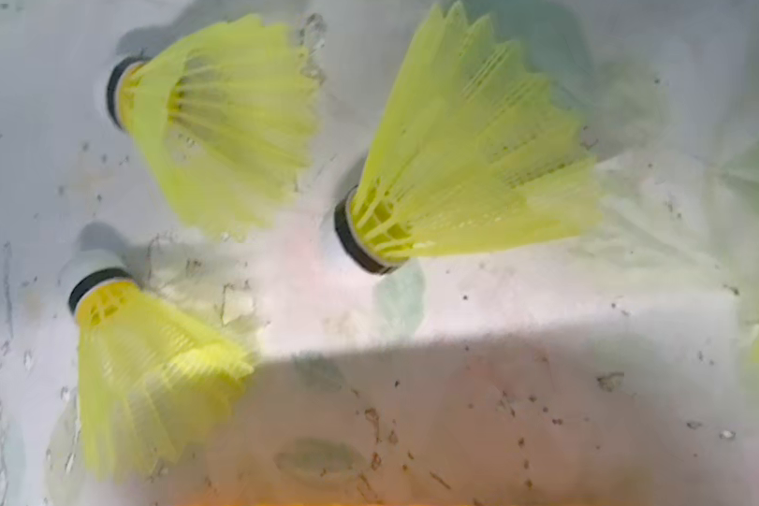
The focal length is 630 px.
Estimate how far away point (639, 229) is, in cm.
17.8
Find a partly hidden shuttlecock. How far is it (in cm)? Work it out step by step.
Pixel: (216, 112)
Endpoints: (188, 35), (264, 225)
Size in pixels = sqrt((264 - 188)**2 + (225 - 35)**2) = 205 px
Actual size ~ 6.7 cm
Depth = focal length * actual size / size in pixels = 630 * 6.7 / 205 = 20.6 cm
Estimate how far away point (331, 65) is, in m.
0.21
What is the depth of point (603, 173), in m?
0.18
